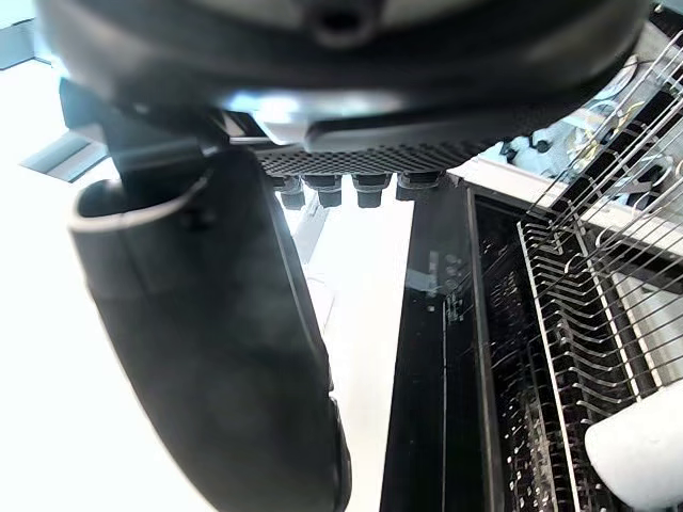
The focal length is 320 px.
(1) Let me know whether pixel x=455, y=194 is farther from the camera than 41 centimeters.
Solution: Yes
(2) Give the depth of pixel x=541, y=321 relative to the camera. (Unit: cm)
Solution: I'd say 45.1 centimeters.
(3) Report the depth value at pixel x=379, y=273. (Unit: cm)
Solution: 36.3 centimeters.
